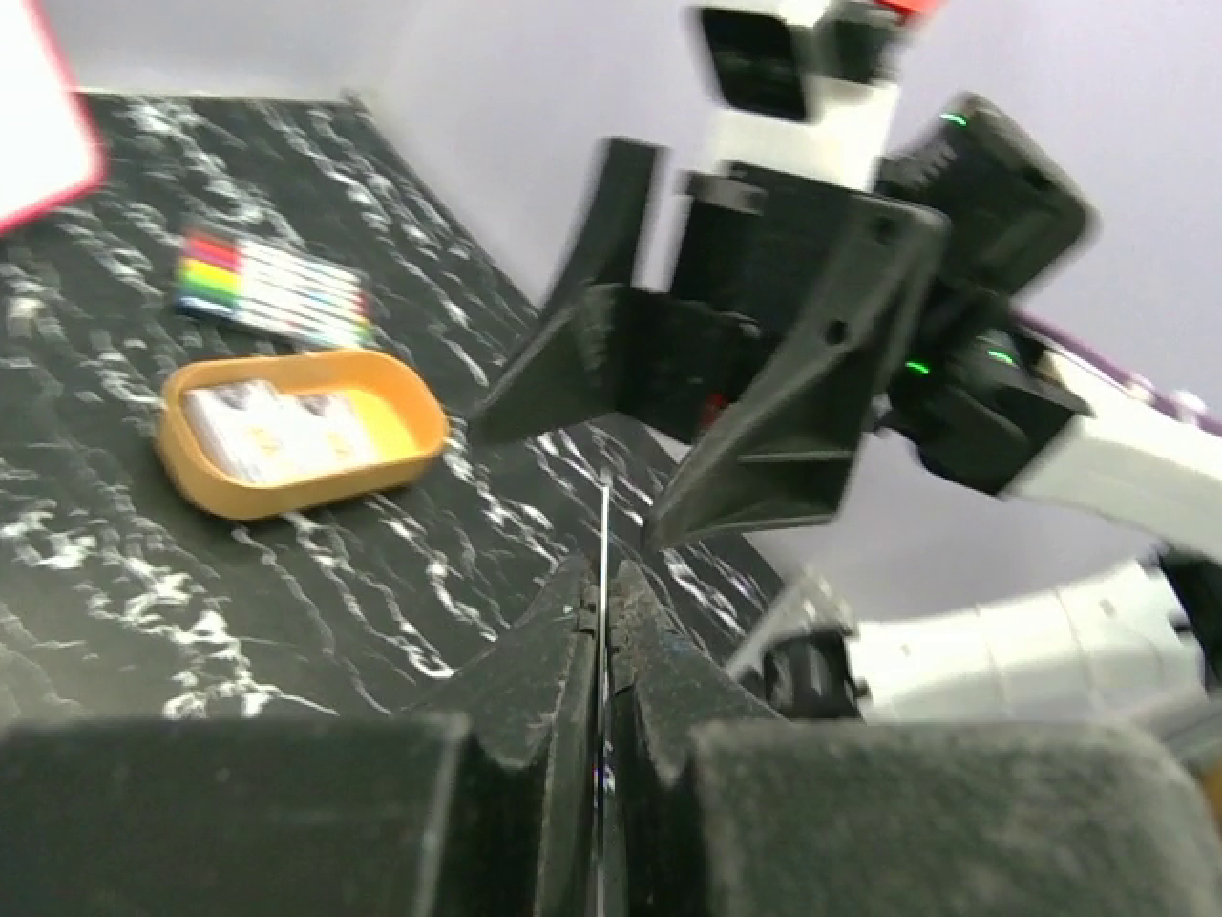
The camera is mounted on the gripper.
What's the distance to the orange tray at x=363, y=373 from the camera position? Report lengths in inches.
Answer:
approximately 24.9 in
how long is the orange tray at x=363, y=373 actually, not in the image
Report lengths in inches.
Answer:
approximately 7.8 in
